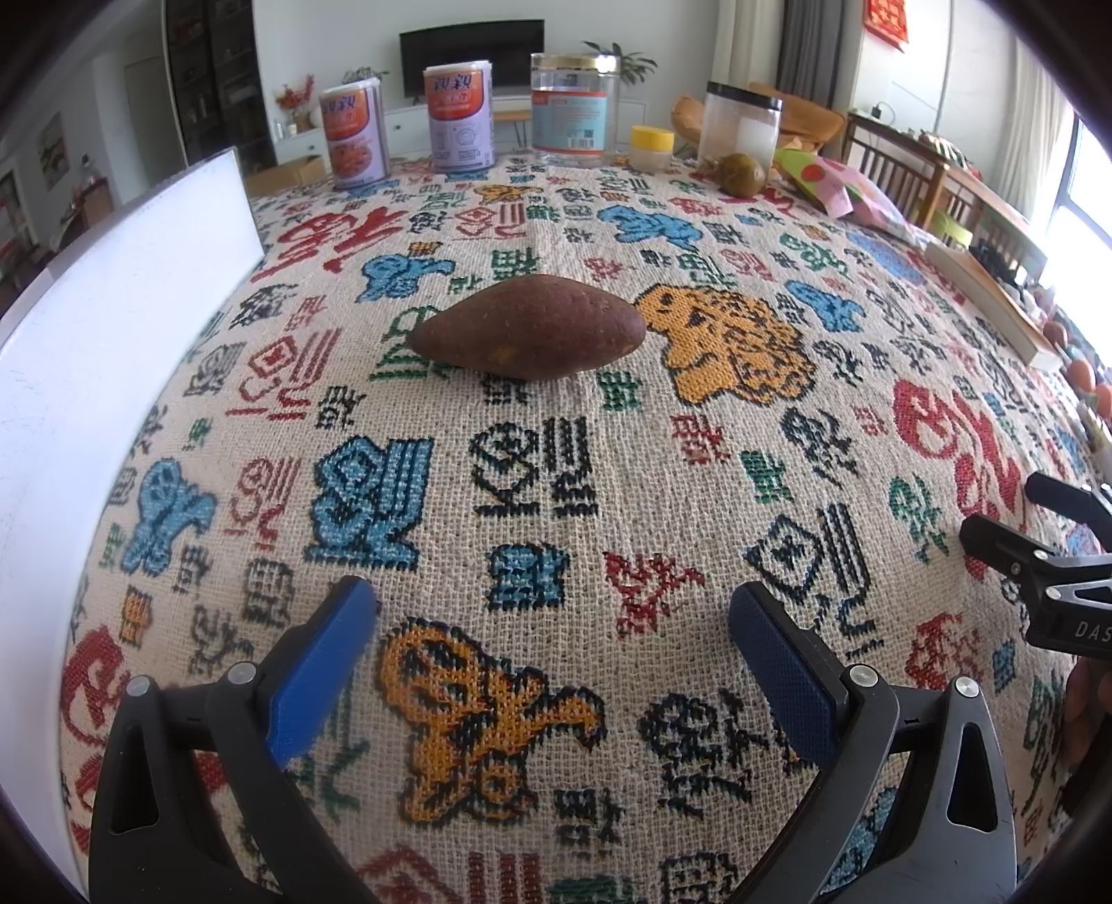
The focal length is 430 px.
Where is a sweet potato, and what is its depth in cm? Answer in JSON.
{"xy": [527, 327], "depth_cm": 13.9}
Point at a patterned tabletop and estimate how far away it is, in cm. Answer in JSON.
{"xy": [868, 389], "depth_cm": 16.7}
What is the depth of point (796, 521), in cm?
12.7
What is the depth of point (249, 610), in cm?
10.5
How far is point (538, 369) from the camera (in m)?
0.15
